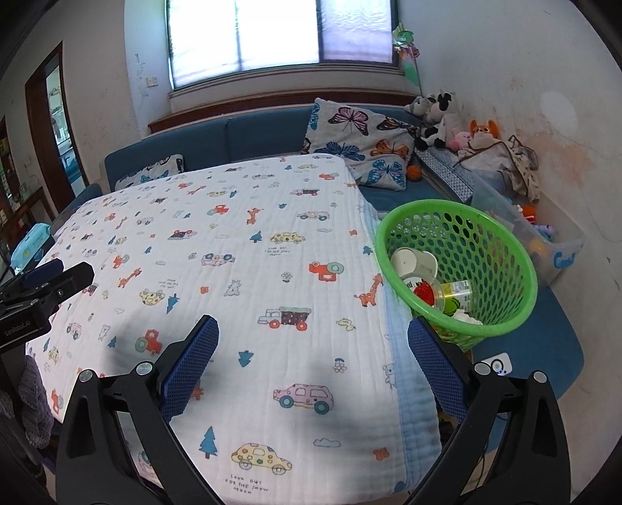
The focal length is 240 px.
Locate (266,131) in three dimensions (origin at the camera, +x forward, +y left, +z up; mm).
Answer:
(1214, 267, 668)

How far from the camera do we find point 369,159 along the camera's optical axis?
1.119 meters

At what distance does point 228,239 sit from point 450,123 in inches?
48.47

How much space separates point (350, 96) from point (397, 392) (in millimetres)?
1669

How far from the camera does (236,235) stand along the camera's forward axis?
366 millimetres

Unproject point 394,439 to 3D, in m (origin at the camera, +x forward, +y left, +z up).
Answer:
(0.145, -0.068, -0.158)

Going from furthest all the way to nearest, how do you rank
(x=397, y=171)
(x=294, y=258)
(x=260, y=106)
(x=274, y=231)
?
(x=260, y=106), (x=397, y=171), (x=274, y=231), (x=294, y=258)

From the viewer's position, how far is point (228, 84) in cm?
154.5

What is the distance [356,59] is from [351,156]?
1251mm

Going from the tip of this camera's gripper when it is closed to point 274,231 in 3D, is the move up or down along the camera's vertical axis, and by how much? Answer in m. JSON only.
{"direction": "up", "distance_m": 0.066}

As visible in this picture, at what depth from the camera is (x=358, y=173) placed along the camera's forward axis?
1.105 meters

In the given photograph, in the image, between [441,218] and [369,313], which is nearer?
[369,313]

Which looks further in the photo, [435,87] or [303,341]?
[435,87]

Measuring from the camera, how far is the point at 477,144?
2.654 feet

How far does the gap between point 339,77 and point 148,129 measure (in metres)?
1.572

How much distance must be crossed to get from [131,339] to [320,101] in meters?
1.306

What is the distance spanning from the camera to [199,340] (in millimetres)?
88

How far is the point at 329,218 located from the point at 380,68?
6.408 ft

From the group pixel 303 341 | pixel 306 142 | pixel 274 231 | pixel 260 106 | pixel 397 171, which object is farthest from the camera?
pixel 260 106

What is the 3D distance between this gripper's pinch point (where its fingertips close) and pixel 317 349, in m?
0.109

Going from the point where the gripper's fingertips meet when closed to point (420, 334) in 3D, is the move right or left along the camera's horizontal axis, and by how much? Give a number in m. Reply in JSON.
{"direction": "right", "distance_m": 0.048}

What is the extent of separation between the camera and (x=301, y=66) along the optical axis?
1.528 meters

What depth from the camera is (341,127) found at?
1.115 m

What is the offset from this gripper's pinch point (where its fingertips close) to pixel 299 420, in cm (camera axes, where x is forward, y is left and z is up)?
(3.8, 1.3, -10.9)

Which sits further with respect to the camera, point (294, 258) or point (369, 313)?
point (294, 258)

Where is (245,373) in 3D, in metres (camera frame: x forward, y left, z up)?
(0.202, 0.065, -0.118)

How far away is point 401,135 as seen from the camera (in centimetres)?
112.8
